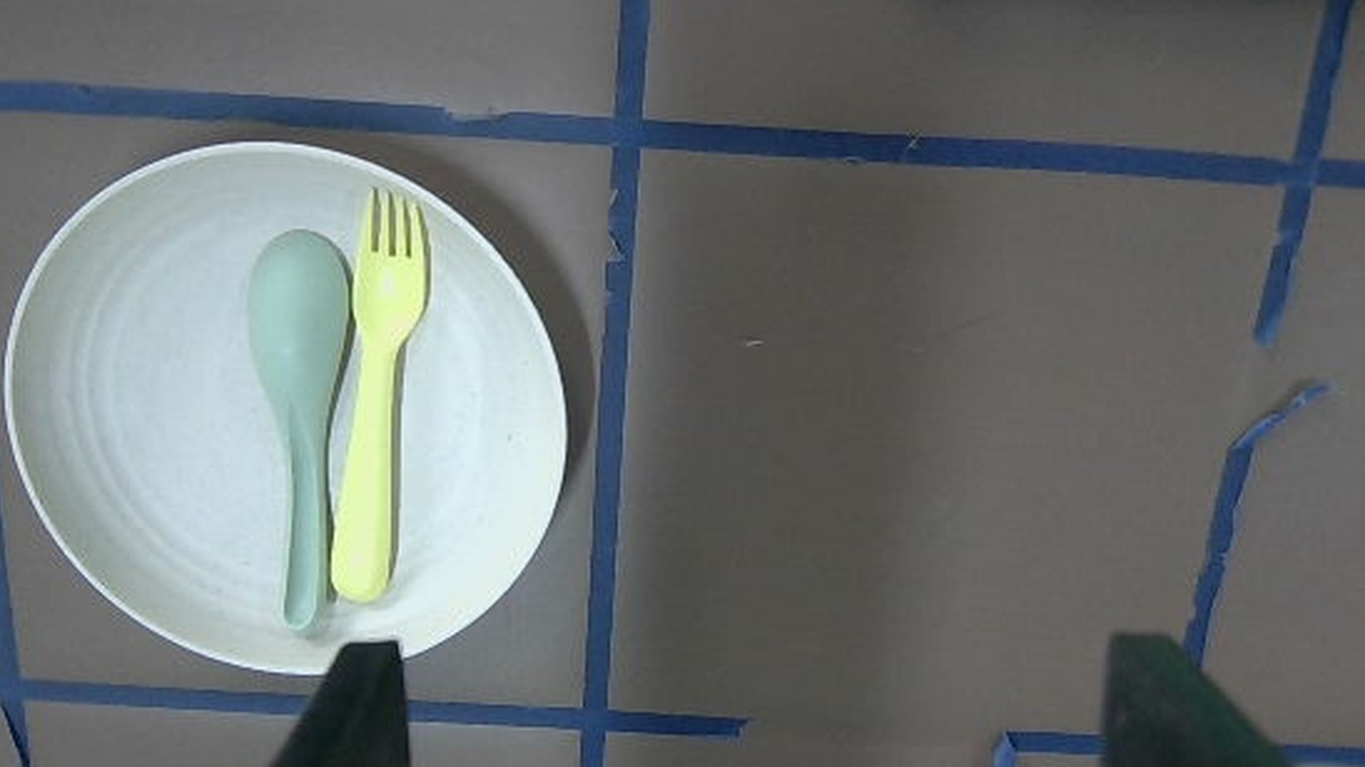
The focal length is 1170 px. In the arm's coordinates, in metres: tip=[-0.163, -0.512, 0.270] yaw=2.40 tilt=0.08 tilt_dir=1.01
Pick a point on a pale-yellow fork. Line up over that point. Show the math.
Pale-yellow fork: pixel (374, 417)
Spot straight below the gripper: (705, 280)
Offset right in the image ~ -0.122 m
Offset up in the image ~ -0.047 m
Image right, in the arm's axes = (cos(yaw), sin(yaw)) = (cos(2.40), sin(2.40)) = (-0.737, 0.675)
Image up, in the arm's axes = (-sin(yaw), cos(yaw)) = (-0.675, -0.737)
Move = offset right * image right + offset up * image up = -0.122 * (-0.737, 0.675) + (-0.047) * (-0.675, -0.737) = (0.122, -0.048) m
Goal = tip + move = (-0.163, -0.512) + (0.122, -0.048) = (-0.041, -0.560) m
Distance to move = sqrt(0.122**2 + (-0.048)**2) = 0.131 m
Lined up before moving (within 0.02 m)? 0.131 >= 0.02, so no
